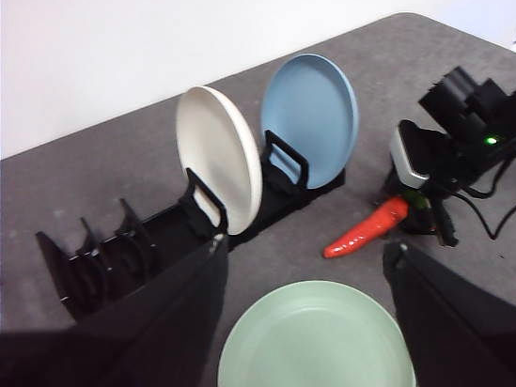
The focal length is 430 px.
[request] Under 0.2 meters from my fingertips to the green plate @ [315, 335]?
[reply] nope
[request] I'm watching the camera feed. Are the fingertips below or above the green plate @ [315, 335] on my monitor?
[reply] above
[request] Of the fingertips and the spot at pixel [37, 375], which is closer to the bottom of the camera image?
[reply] the spot at pixel [37, 375]
